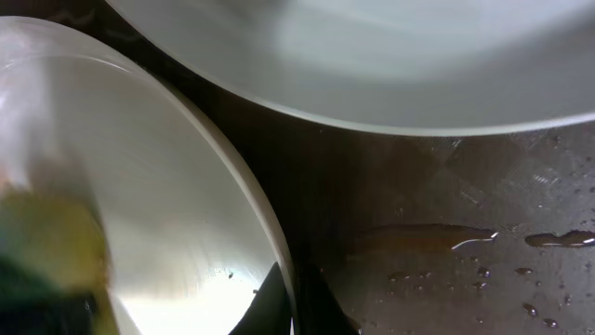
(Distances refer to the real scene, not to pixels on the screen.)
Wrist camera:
the point at 319,79 to the point at 335,264 dist: 6cm
the point at 335,264 camera depth: 10cm
the point at 322,140 depth (from camera): 9cm
Euclidean the point at 322,140–the point at 399,56: 3cm
the point at 335,163 depth value: 9cm
the point at 399,56 distance from viewpoint: 8cm
